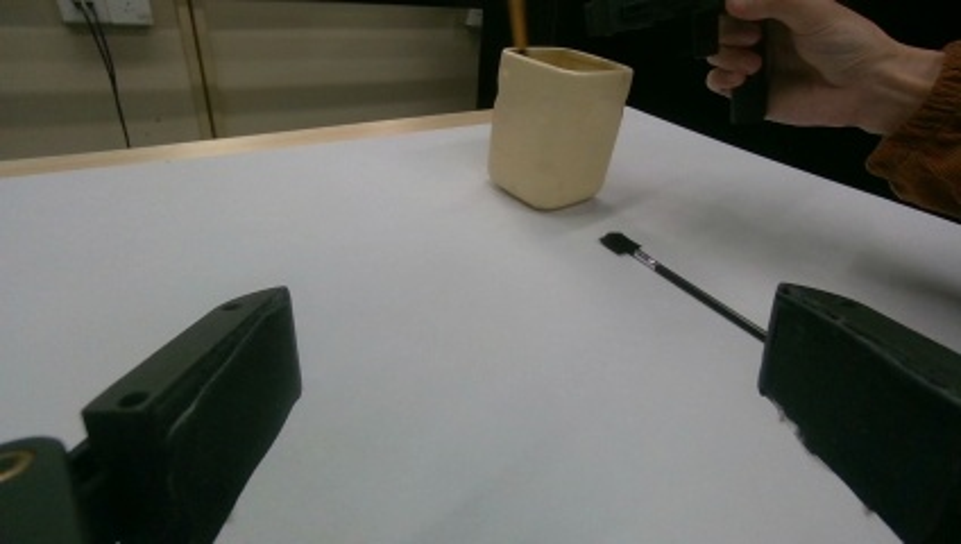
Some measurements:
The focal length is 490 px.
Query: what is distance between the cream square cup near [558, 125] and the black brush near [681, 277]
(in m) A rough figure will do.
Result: Roughly 0.14 metres.
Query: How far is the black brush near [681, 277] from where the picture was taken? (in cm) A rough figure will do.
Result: It's 34 centimetres away.
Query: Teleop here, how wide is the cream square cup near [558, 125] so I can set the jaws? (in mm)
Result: About 99 millimetres, judging by the image.
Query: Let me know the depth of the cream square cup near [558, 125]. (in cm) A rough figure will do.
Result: The depth is 35 centimetres.
